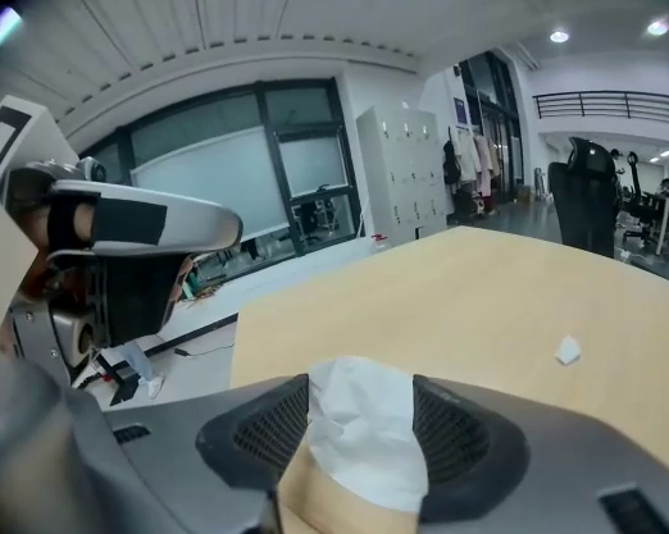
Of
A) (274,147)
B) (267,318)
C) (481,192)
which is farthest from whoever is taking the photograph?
(481,192)

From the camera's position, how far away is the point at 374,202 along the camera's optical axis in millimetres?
2181

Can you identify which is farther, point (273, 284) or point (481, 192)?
point (481, 192)

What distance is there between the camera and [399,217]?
199.6 centimetres

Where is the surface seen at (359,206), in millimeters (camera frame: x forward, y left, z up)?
(2557, -326, 815)

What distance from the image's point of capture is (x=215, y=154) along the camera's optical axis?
74.59 inches

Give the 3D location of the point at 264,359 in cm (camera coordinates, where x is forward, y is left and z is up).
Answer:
(33.3, 13.3, -16.9)

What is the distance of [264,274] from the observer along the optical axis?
2231 millimetres

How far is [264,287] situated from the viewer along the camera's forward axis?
6.740ft

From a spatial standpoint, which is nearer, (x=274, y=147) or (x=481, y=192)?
(x=274, y=147)

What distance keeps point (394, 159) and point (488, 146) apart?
2034mm

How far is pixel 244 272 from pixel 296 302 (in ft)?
6.882

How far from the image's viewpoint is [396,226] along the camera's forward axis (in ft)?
6.616

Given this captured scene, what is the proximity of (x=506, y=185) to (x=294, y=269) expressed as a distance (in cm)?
531.6

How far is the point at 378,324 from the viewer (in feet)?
1.139

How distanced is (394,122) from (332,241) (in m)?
1.623

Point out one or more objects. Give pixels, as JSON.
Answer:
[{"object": "tissue", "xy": [360, 445]}]

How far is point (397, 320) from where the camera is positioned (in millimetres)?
342
